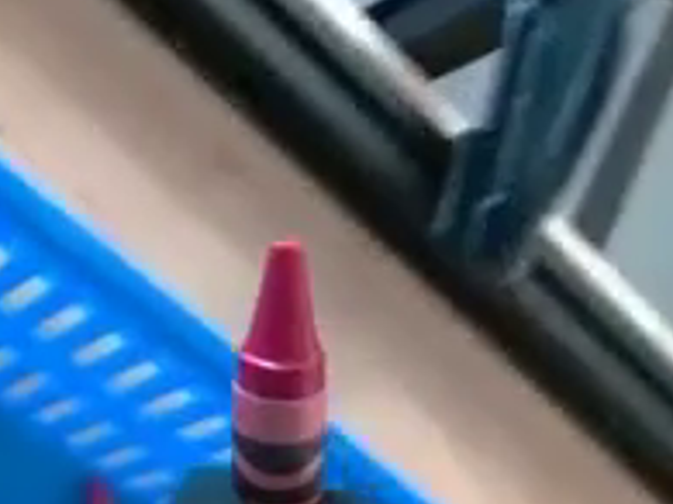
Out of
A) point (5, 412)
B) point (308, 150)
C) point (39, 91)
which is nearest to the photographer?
point (5, 412)

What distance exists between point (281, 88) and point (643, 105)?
1.546 metres

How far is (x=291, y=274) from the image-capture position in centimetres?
9.7

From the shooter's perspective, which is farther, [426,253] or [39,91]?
[426,253]

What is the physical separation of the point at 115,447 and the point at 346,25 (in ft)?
0.337

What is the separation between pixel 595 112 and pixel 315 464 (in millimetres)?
159

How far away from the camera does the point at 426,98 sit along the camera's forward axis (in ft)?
0.808

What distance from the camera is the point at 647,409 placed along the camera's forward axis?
10.76 inches

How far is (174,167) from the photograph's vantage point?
0.226 metres

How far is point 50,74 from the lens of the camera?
0.701 feet

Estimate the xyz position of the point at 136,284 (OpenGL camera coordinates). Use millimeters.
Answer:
(-28, -5, -153)

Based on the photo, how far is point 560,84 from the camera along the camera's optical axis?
243mm

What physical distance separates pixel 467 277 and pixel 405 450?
0.132 feet

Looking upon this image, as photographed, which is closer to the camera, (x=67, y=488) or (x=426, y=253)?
(x=67, y=488)

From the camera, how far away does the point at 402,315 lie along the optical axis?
0.254 meters

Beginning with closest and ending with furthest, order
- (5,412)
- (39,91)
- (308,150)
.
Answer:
(5,412)
(39,91)
(308,150)

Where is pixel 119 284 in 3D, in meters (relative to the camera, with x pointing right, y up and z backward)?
(-0.030, -0.005, -0.152)

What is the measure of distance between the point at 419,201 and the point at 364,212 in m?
0.013

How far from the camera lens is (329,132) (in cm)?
23.9

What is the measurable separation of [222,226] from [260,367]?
5.39 inches

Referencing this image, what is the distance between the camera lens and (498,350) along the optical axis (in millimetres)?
268

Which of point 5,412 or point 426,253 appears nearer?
point 5,412

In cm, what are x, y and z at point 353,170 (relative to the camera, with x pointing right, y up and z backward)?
(0.3, 1.7, -24.4)
